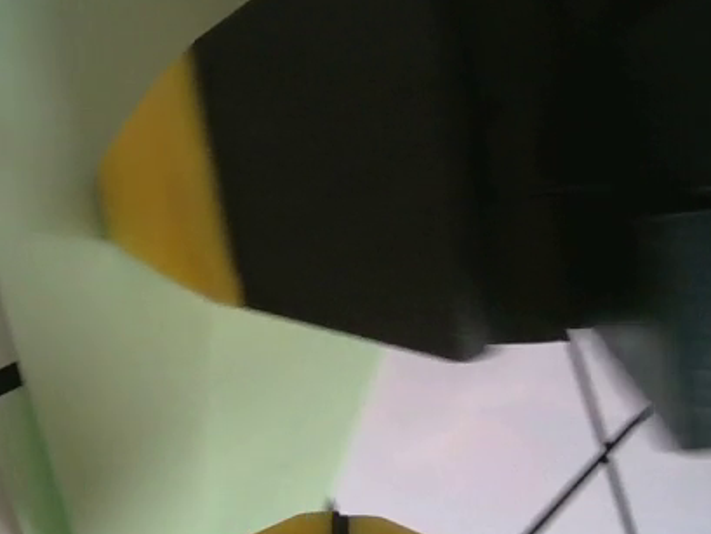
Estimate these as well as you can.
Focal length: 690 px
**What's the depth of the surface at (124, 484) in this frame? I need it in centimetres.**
12.0 centimetres.

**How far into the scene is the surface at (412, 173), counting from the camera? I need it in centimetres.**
Around 8.5 centimetres.

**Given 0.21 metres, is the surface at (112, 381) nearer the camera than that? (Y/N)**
Y

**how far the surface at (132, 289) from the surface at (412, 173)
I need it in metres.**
It comes to 0.064 metres.

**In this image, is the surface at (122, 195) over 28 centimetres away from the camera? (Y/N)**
N

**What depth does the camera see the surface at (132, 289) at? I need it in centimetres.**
Depth: 12.5 centimetres.

